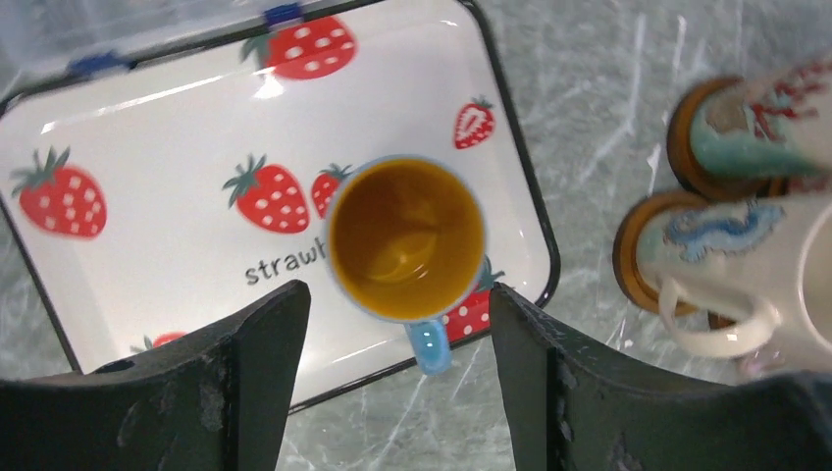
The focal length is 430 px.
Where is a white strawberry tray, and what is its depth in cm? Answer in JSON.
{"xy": [148, 265], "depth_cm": 30.0}
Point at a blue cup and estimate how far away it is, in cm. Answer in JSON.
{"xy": [405, 241], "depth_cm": 31.4}
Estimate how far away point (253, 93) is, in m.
0.30
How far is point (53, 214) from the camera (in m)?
0.29
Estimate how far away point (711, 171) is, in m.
0.36
